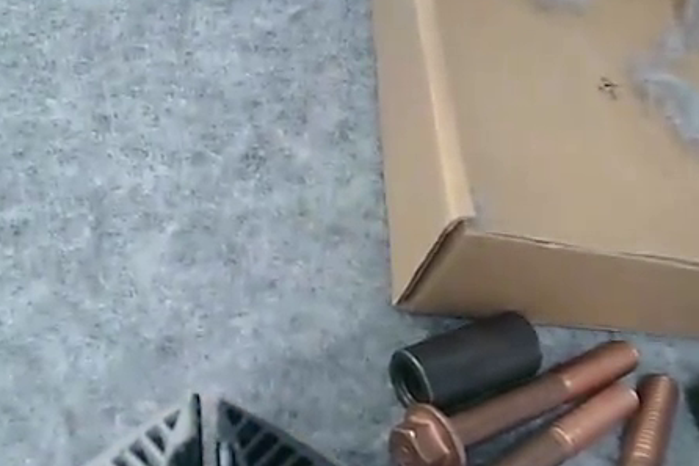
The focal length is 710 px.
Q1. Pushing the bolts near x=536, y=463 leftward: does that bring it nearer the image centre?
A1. yes

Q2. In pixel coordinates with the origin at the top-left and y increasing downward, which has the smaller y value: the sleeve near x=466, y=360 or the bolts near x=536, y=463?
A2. the sleeve

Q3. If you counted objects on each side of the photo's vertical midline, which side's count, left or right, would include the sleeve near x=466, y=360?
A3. right

